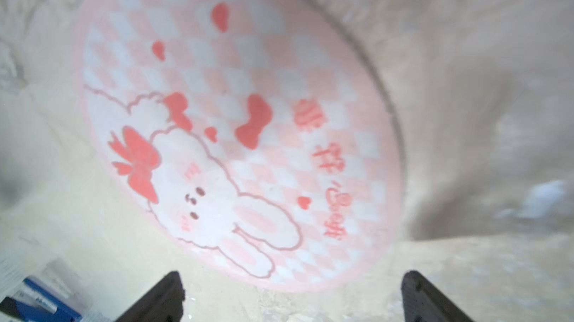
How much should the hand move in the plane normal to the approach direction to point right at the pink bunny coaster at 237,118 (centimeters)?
2.6 cm to the left / 5.3 cm up
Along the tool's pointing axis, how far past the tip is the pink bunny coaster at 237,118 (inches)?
1.5 in
